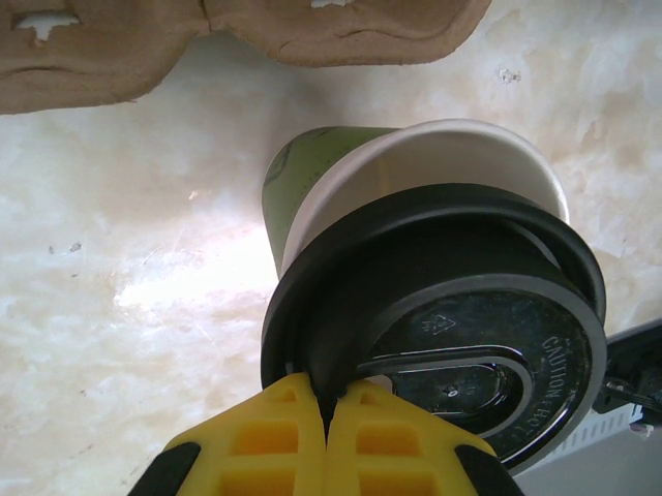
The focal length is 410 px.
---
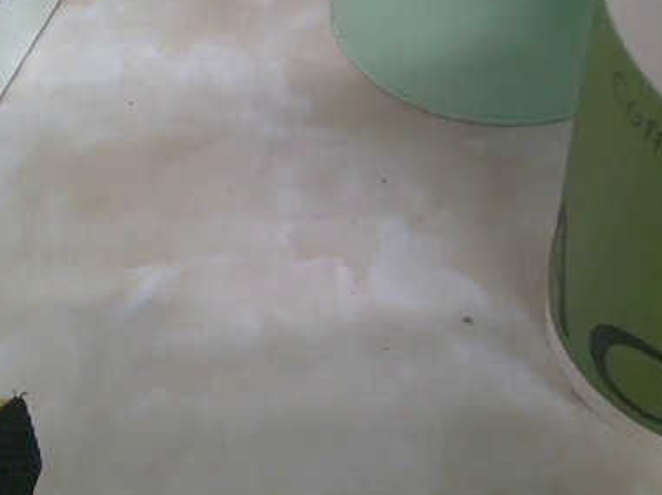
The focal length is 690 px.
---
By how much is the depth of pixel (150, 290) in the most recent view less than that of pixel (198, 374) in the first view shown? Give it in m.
0.057 m
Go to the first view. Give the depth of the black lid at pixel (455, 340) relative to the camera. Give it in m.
about 0.087 m
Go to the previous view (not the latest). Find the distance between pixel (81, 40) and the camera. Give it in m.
about 0.134 m
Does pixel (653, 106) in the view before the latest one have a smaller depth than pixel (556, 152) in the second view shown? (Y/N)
N
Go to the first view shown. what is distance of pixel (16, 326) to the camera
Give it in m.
about 0.187 m
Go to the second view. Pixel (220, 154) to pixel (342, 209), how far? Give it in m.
about 0.039 m
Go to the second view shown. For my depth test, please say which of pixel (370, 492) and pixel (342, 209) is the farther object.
pixel (342, 209)
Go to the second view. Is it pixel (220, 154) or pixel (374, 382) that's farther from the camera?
pixel (220, 154)
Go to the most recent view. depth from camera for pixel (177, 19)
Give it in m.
about 0.222 m
